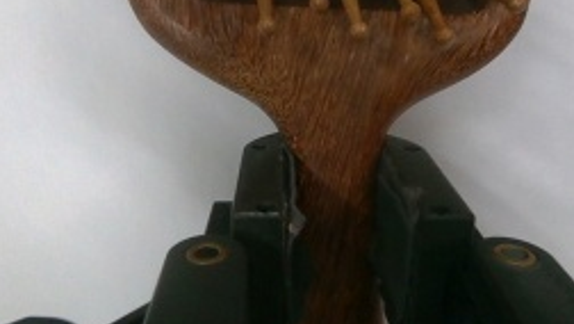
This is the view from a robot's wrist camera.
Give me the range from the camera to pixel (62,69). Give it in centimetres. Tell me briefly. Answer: 13.2 centimeters, roughly.
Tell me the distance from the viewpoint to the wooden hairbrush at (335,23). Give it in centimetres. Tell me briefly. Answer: Somewhere near 7.9 centimeters.
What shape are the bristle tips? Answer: The bristle tips are rounded, like small balls.
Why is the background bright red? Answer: The background isn't red; it is a plain pale grey-white.
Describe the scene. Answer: A dark gripper holds a brown wooden hairbrush by its handle, with the brush head at the top of the view. A few wooden bristles are visible along the top edge. The background is plain and pale.
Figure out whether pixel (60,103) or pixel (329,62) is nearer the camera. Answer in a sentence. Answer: The nearer one is pixel (329,62).
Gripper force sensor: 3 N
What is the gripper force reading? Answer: 3 N
